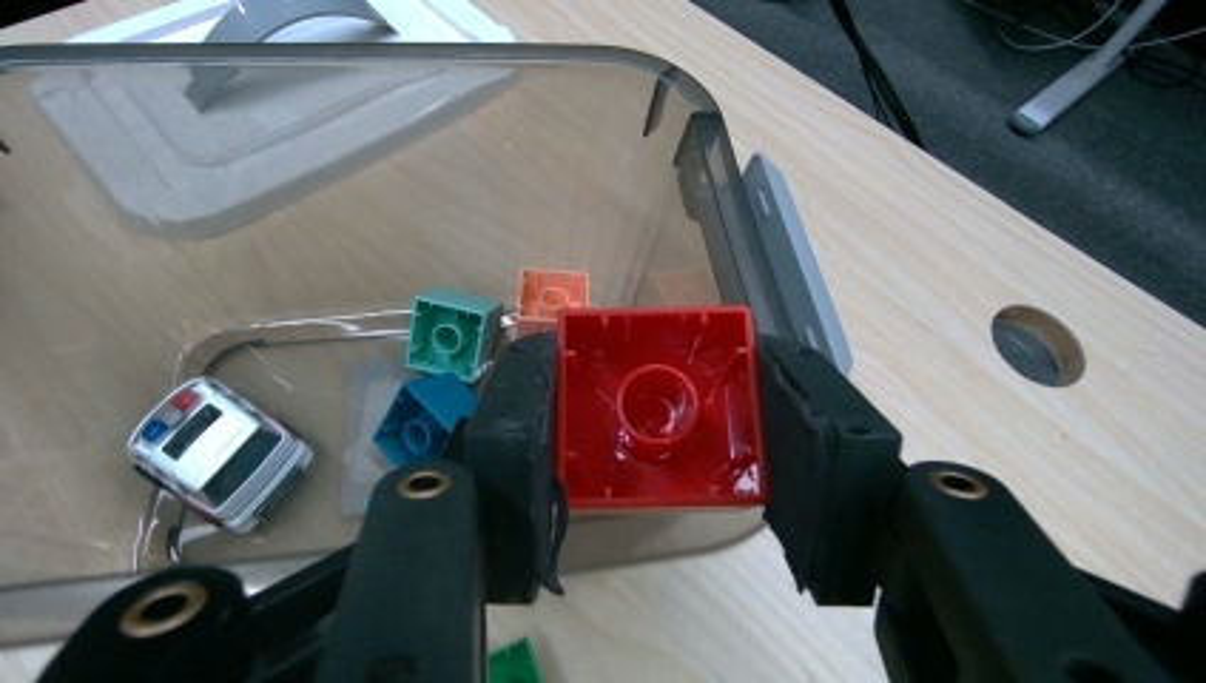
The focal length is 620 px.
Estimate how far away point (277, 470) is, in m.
0.230
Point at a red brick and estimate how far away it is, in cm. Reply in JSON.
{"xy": [658, 405], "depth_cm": 9.6}
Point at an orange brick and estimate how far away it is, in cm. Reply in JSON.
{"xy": [553, 294], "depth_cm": 27.8}
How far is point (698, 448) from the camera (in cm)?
9.4
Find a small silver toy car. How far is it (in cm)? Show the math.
Pixel: (217, 453)
Edge pixels: (154, 410), (281, 497)
Span in the image = √((281 - 154)² + (497 - 410)²) = 154 px
Real span ≈ 5.3 cm
Depth = focal length · real span / span in the image = 620 · 5.3 / 154 = 21.3 cm
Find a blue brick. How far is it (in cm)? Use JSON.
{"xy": [422, 414], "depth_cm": 24.4}
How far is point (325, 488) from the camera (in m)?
0.250
